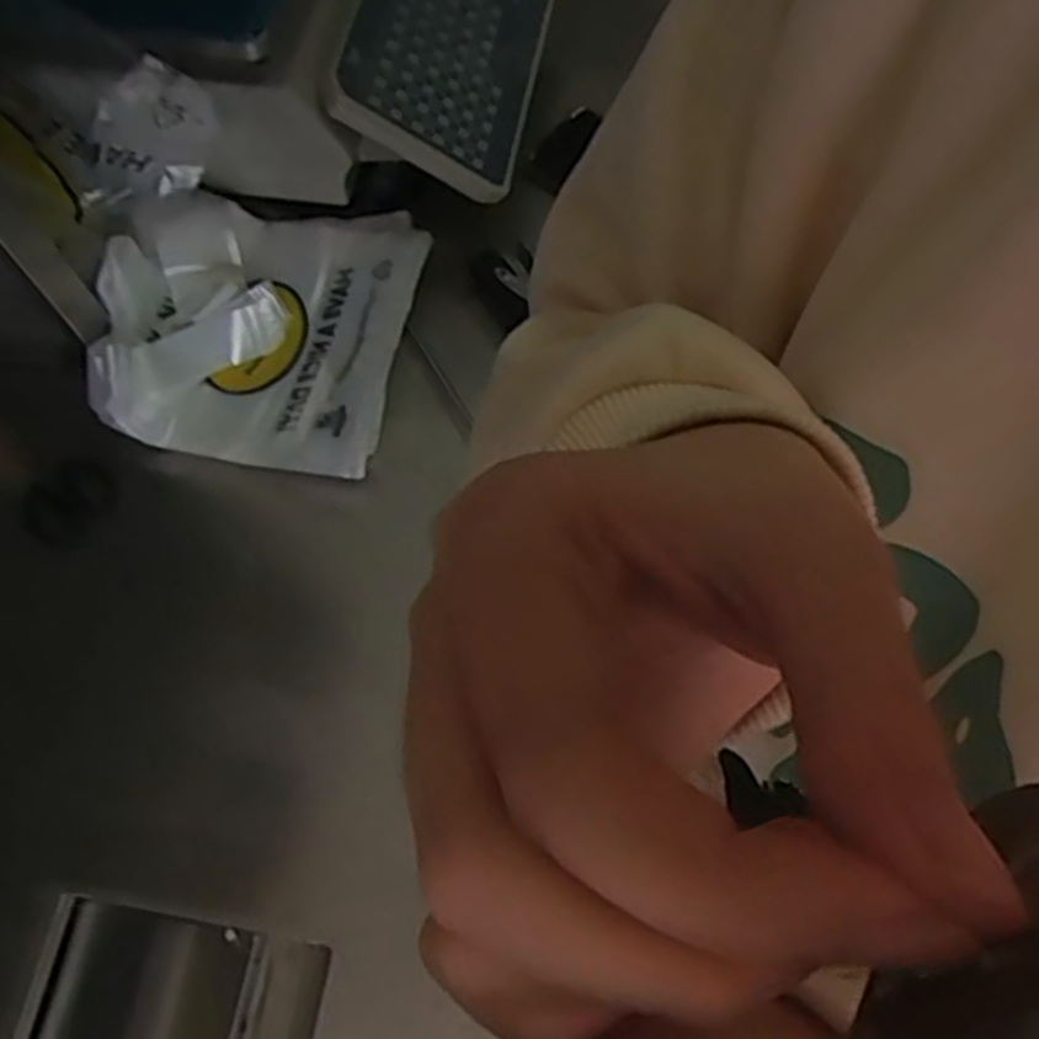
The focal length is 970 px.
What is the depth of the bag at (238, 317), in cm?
70.5
